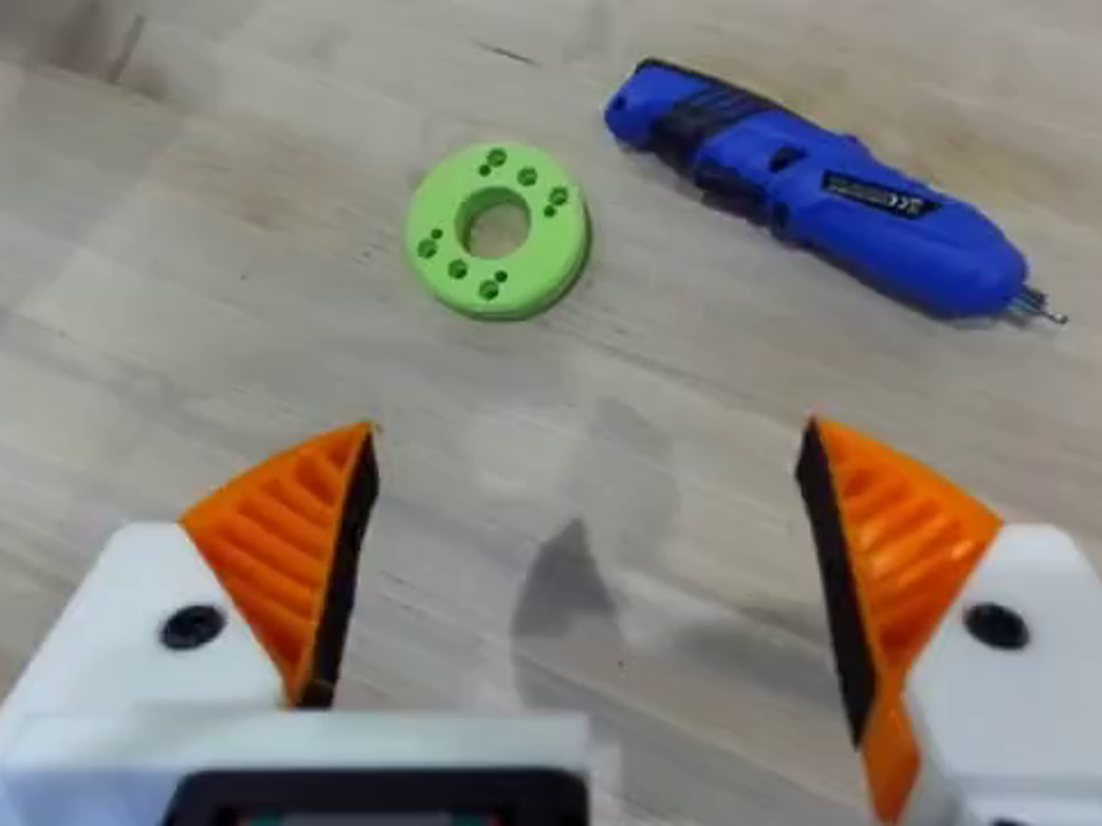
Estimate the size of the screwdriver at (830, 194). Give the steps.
Actual size ≈ 23.3 cm
Edge pixels: (626, 83), (1063, 322)
Size in the image = √((1063 − 626)² + (322 − 83)²) = 498 px
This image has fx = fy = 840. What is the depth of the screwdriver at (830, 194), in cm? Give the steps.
Distance from the camera = focal length × actual size ÷ size in the image = 840 × 23.3 ÷ 498 = 39.3 cm
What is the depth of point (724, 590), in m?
0.381
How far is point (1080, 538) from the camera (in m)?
0.369
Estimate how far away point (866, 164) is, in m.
0.377
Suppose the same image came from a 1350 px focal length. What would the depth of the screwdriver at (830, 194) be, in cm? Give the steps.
Distance from the camera = focal length × actual size ÷ size in the image = 1350 × 23.3 ÷ 498 = 63.2 cm
